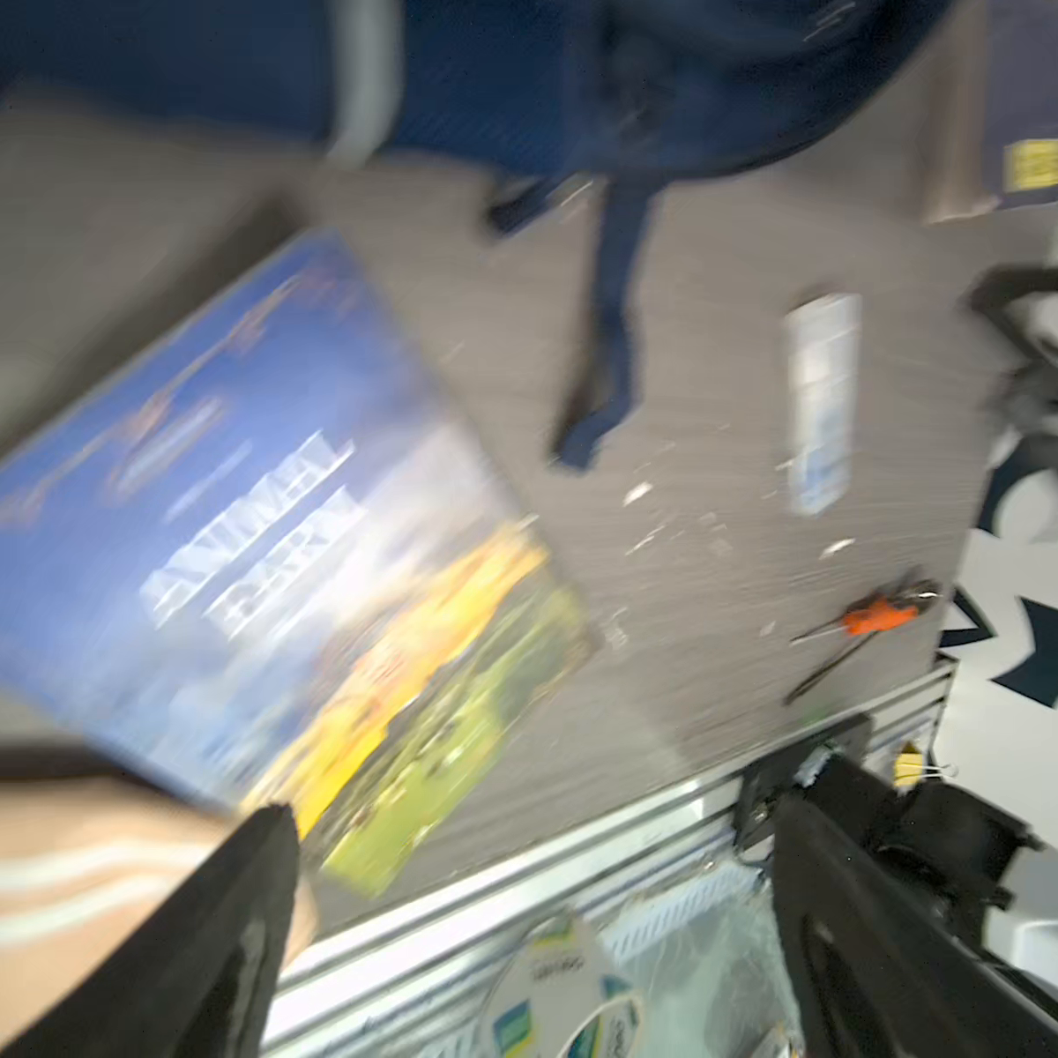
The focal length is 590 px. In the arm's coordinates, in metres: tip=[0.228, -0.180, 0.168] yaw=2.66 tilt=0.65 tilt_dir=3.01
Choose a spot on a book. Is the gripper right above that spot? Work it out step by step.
Book: at (247, 549)
Where the gripper would land: (275, 576)
Error right in the image ≈ -0.008 m
Error up in the image ≈ 0.011 m
Image right, in the arm's axes = (cos(yaw), sin(yaw)) = (cos(2.66), sin(2.66)) = (-0.886, 0.463)
Image up, in the arm's axes = (-sin(yaw), cos(yaw)) = (-0.463, -0.886)
Move = error right * image right + error up * image up = -0.008 * (-0.886, 0.463) + 0.011 * (-0.463, -0.886) = (0.002, -0.013) m
Goal = tip + move = (0.228, -0.180) + (0.002, -0.013) = (0.230, -0.193) m
Distance to move = sqrt(0.002^2 + (-0.013)^2) = 0.013 m
Lined up (within 0.02 m)? 0.013 < 0.02, so yes
